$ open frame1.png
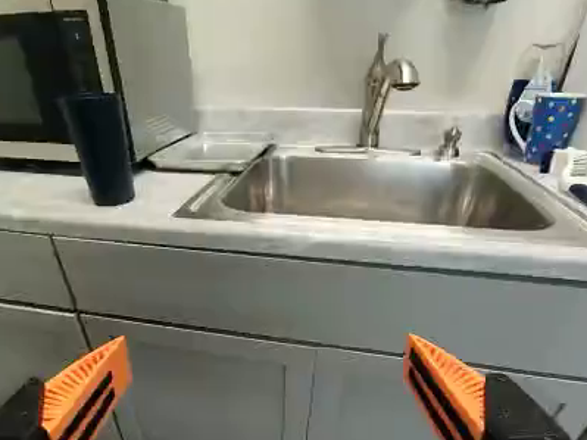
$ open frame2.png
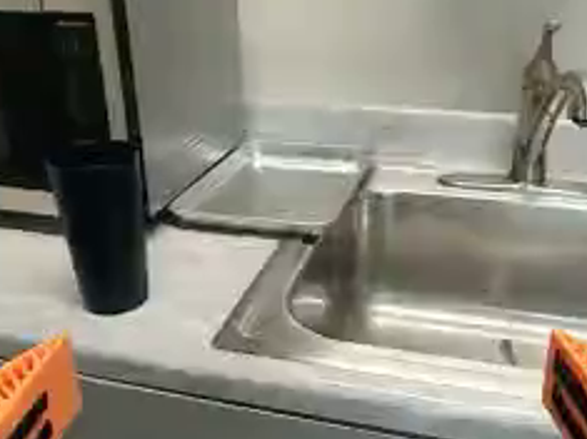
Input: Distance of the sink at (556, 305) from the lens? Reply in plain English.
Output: The image puts the sink at (556, 305) at a depth of 0.914 m.
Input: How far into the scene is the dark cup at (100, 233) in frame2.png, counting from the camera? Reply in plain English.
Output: The dark cup at (100, 233) in frame2.png appears at a camera distance of 0.586 m.
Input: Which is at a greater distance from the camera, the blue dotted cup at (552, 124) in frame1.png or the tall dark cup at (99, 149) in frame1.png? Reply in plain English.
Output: Of the blue dotted cup at (552, 124) in frame1.png and the tall dark cup at (99, 149) in frame1.png, the more remote from the camera is the blue dotted cup.
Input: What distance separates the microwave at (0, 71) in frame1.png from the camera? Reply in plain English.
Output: The camera is separated from the microwave at (0, 71) in frame1.png by 0.657 m.
